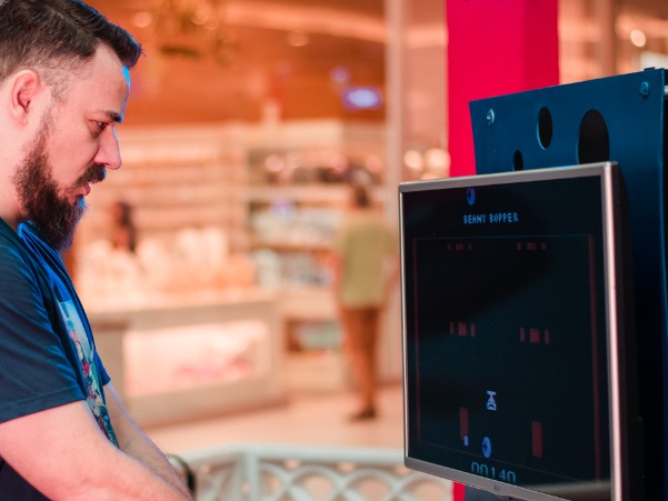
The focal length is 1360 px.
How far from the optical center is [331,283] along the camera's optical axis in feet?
39.3

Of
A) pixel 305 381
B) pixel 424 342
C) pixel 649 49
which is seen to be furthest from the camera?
pixel 649 49

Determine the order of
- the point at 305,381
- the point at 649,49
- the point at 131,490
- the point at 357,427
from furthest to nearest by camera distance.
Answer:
1. the point at 649,49
2. the point at 305,381
3. the point at 357,427
4. the point at 131,490

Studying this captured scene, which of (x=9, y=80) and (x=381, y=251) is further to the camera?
(x=381, y=251)

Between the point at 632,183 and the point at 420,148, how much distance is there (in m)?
10.7

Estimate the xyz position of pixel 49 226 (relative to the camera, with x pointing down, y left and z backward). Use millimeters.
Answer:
(-33, 376, -1778)

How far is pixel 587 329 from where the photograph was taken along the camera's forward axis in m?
1.68

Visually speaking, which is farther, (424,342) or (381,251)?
(381,251)

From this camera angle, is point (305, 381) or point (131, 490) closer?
point (131, 490)

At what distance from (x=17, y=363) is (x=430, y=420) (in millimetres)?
730

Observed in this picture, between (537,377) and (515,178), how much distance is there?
26 centimetres

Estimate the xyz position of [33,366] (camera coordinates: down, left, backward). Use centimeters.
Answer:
(13, 35, -155)

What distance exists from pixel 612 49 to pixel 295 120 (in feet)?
12.2

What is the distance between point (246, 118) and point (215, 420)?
3.35 meters

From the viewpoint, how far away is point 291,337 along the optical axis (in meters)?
12.1

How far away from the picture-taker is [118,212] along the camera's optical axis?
37.2ft

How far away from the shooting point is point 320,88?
40.6ft

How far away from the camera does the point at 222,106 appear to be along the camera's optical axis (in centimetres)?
1260

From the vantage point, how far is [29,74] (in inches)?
67.7

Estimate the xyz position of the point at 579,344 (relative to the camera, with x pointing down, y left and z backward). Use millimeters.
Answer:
(117, -301, -1694)

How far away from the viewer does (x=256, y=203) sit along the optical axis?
12.4 meters

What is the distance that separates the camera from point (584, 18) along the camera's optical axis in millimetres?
14116

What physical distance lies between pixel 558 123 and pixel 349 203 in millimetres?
8479
